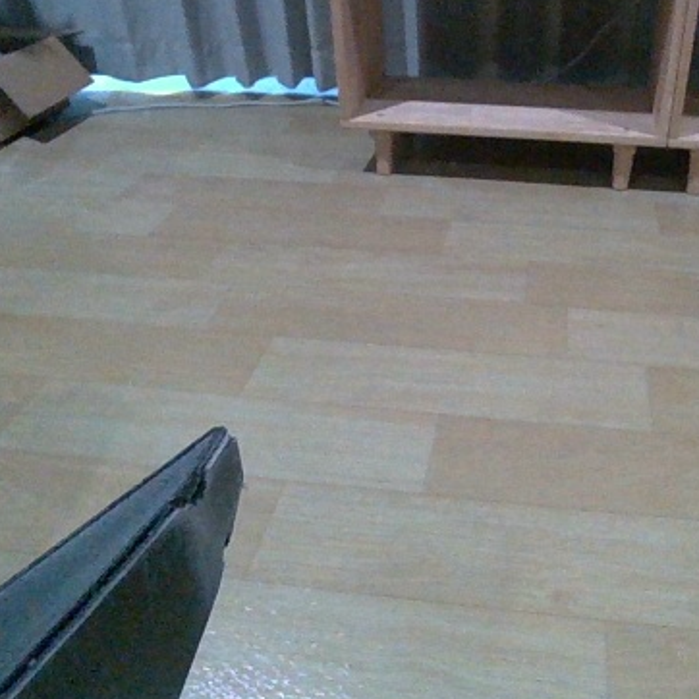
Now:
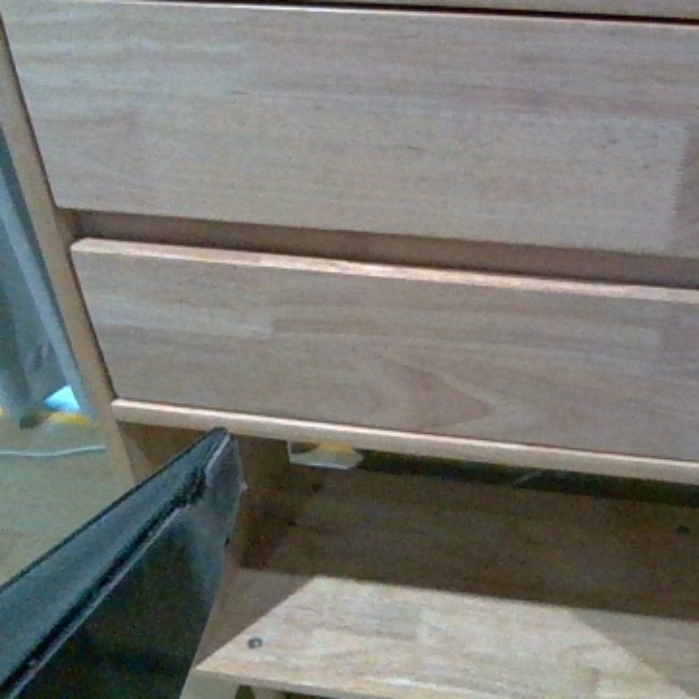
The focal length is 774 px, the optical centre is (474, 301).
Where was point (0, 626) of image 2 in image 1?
on the gripper
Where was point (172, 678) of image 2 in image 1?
on the gripper
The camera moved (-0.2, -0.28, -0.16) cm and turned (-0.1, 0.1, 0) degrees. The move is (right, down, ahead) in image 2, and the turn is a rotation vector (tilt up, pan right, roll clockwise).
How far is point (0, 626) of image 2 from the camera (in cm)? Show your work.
Match in image 1: it moves with the camera, so can't triangulate
Depth ~ 6.6 cm
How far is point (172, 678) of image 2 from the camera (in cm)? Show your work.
Match in image 1: it moves with the camera, so can't triangulate
Depth ~ 8.6 cm
